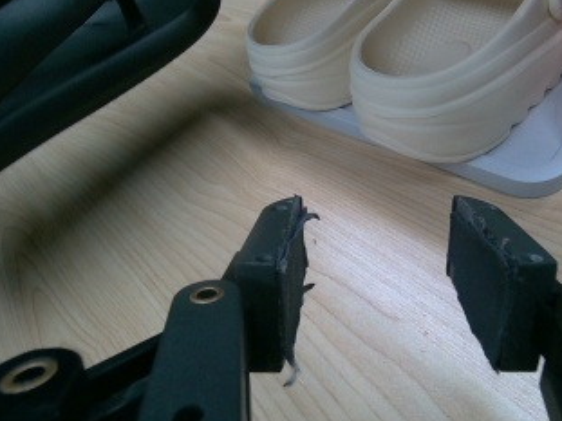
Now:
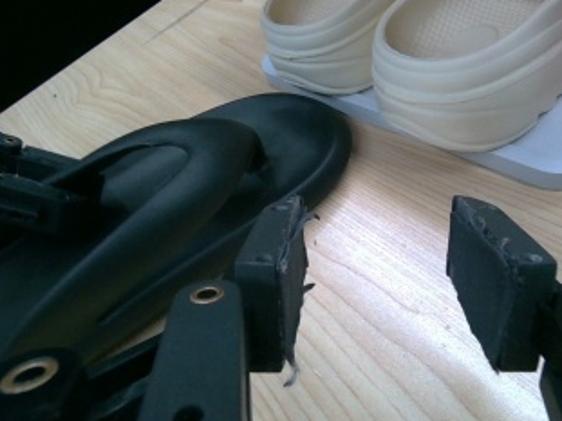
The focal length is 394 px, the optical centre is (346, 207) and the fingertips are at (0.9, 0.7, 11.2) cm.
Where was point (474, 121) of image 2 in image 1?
[449, 134]
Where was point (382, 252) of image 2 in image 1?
[363, 261]
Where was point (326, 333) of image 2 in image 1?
[309, 342]
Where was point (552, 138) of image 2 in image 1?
[524, 148]
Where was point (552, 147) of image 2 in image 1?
[524, 156]
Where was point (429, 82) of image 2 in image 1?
[404, 97]
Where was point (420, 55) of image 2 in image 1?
[395, 71]
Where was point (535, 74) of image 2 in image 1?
[506, 87]
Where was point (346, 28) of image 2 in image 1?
[326, 46]
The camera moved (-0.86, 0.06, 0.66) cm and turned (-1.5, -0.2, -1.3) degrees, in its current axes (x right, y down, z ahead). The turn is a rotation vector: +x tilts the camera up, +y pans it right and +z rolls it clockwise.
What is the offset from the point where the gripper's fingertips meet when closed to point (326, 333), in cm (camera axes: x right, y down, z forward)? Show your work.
Match in image 1: (309, 342)
Lens distortion: small
Without the rotation = (309, 342) rotated by (1.5, 0.2, 1.3) degrees = (308, 330)
Shift in x = 308 - 326 = -18 px
Pixels from centre = 308 - 346 = -38 px
Depth = (focal length × move right - pixels from centre × move ahead) / shift = (394 × (-0.86) - (-38) × 0.66) / (-18) = (-338.84 - (-25.08)) / (-18) = -313.76 / (-18) = 17.4 cm
Right of the camera = (x - centre x) × depth / focal length = (326 - 346) × 17.4 / 394 = -0.9 cm
Down from the camera = (y - centre y) × depth / focal length = (333 - 207) × 17.4 / 394 = 5.6 cm
Offset = (right, down, depth) - fingertips = (-0.9, 5.6, 17.4) - (0.9, 0.7, 11.2) = (-1.8, 4.9, 6.2) cm
Would closing now pinch that exact spot? no
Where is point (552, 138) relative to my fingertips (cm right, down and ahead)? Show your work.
Match in image 1: (524, 148)
Lens distortion: small
Without the rotation = (524, 148) rotated by (1.5, 0.2, 1.3) degrees = (528, 141)
Shift in x = 528 - 552 = -24 px
Pixels from centre = 528 - 346 = 182 px
Depth = (focal length × move right - pixels from centre × move ahead) / shift = (394 × (-0.86) - 182 × 0.66) / (-24) = (-338.84 - 120.12) / (-24) = -458.96 / (-24) = 19.1 cm
Right of the camera = (x - centre x) × depth / focal length = (552 - 346) × 19.1 / 394 = 10.0 cm
Down from the camera = (y - centre y) × depth / focal length = (138 - 207) × 19.1 / 394 = -3.3 cm
Offset = (right, down, depth) - fingertips = (10.0, -3.3, 19.1) - (0.9, 0.7, 11.2) = (9.1, -4.0, 7.9) cm
Would closing now pinch that exact spot? no
